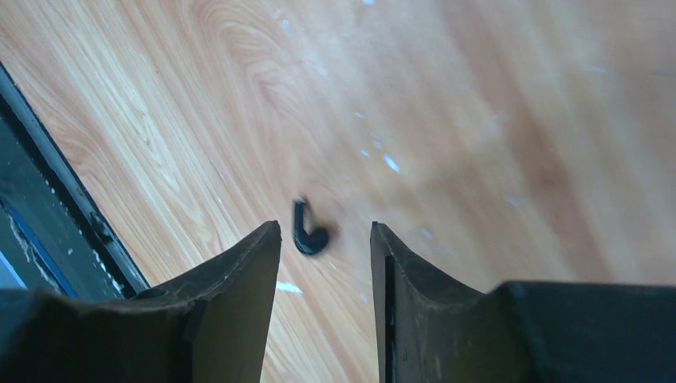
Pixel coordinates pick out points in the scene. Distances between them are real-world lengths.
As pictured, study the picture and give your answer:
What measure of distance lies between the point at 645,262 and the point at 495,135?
0.078 meters

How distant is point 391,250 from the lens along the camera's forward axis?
10.5cm

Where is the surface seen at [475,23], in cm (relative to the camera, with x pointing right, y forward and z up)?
(5.4, 13.1, 6.4)

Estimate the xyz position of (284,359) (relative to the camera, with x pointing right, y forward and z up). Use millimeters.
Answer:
(-34, 231, -115)

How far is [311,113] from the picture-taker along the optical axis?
6.58 inches

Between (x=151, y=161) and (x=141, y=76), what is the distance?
5.2 cm

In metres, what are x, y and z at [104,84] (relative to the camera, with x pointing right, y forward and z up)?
(-0.142, 0.210, 0.065)

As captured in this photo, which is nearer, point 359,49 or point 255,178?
point 359,49

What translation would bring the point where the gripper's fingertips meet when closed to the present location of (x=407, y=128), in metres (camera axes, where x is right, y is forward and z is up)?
(0.039, 0.004, 0.045)

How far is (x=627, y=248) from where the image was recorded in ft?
0.449

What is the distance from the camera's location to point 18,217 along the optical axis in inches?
11.38

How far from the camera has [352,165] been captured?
6.62 inches

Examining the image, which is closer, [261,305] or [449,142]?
[261,305]

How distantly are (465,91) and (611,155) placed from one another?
0.060 metres

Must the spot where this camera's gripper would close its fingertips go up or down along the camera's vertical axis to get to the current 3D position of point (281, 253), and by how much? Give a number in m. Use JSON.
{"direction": "down", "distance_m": 0.019}

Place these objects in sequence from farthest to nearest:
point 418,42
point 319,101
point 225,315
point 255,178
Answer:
point 255,178 → point 319,101 → point 418,42 → point 225,315

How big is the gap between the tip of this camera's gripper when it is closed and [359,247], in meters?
0.040

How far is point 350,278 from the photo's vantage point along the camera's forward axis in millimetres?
190

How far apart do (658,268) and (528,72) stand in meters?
0.094

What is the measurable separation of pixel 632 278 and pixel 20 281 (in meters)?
0.463

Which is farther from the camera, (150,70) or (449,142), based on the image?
(150,70)

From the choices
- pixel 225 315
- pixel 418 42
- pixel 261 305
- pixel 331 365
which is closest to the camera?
pixel 225 315

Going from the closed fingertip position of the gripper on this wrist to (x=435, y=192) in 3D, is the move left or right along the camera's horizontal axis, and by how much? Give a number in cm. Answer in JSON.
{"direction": "right", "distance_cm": 5.3}

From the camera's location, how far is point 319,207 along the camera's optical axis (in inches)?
7.19

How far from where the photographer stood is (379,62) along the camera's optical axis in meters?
0.148

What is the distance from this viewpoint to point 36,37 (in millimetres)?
217

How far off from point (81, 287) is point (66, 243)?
4.1 cm
